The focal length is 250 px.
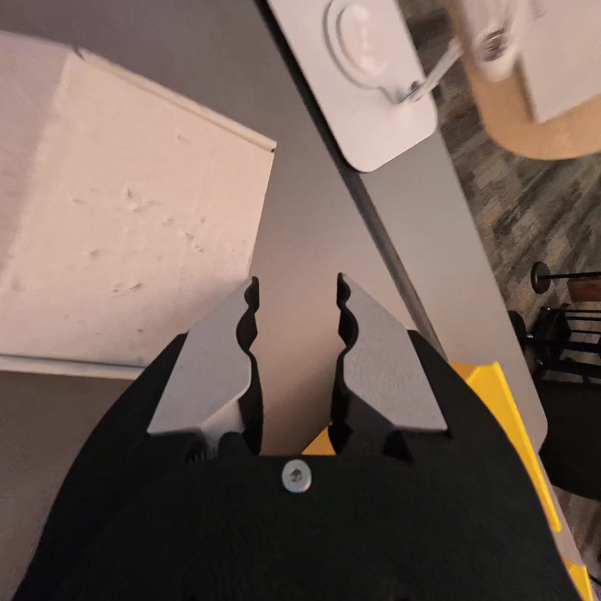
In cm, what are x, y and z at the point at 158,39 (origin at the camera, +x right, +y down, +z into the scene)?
(-10.4, -19.0, 18.4)

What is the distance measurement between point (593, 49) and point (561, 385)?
669 mm

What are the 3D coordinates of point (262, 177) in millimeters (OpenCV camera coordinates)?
(-25, -80, 164)

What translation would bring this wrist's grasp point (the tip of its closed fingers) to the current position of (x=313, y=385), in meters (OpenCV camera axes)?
(0.014, 0.095, 0.089)

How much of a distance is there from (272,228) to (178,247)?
0.10m

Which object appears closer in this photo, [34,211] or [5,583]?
[34,211]

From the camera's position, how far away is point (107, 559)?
0.132ft

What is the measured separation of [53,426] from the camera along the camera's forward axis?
15.8 centimetres

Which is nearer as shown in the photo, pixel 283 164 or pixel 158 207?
pixel 158 207

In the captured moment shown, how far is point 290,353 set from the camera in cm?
23.2

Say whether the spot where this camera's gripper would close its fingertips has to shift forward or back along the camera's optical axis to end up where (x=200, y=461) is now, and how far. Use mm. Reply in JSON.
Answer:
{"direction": "back", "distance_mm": 101}

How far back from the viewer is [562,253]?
6.930 ft

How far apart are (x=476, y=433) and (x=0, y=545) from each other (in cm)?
26.0

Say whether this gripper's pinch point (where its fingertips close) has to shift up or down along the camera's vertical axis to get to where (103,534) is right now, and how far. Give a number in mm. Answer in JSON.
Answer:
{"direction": "down", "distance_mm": 53}

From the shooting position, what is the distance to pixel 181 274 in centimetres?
14.2

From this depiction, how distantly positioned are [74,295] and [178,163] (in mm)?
87

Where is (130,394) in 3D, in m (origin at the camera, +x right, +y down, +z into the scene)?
(-0.048, 0.027, 0.071)

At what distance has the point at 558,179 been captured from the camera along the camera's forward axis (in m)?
2.10

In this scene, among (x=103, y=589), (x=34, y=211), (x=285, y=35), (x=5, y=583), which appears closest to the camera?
(x=103, y=589)

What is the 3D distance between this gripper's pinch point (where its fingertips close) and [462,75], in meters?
2.16

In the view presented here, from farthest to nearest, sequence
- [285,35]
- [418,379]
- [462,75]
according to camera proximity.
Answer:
[462,75] → [285,35] → [418,379]

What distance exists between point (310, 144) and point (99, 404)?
0.27 meters

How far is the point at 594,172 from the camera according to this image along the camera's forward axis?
8.088 feet

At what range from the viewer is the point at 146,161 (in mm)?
134

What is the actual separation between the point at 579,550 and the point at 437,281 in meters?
3.76

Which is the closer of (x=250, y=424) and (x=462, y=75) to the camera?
(x=250, y=424)

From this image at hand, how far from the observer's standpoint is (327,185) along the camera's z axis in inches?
9.80
